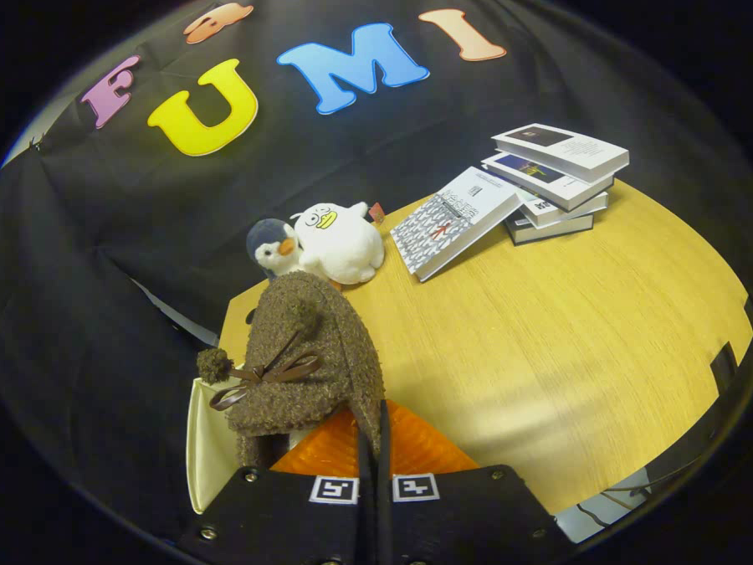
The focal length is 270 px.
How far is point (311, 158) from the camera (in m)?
0.650
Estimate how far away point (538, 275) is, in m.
0.387
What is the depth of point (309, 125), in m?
0.577
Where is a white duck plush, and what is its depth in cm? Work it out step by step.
Location: (338, 234)
Edges: (304, 250), (380, 235)
Apparent size = √((380 - 304)² + (250 - 235)²) = 77 px
True size ≈ 15.3 cm
Depth = focal length · true size / apparent size = 270 · 15.3 / 77 = 53.6 cm
